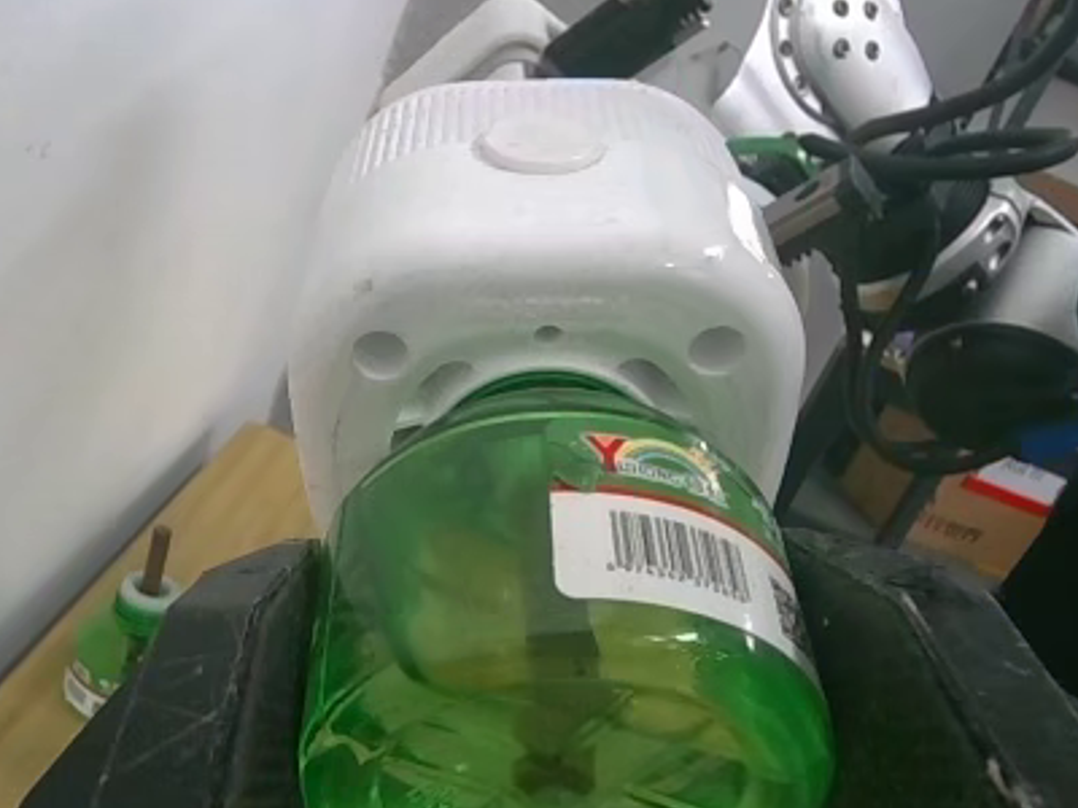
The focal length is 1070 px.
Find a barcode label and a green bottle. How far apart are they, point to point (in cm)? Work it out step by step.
Barcode label: at (618, 545), depth ≈ 7.5 cm
Green bottle: at (564, 712), depth ≈ 7.3 cm
Gap in the image plane ≈ 1.2 cm
Depth gap = 7.5 - 7.3 = 0.2 cm
Distance = √(gap in the image plane² + depth gap²) = √(1.2² + 0.2²) = 1.2 cm
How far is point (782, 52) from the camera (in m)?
0.32
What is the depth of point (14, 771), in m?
0.34
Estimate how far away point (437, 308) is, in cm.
9.9
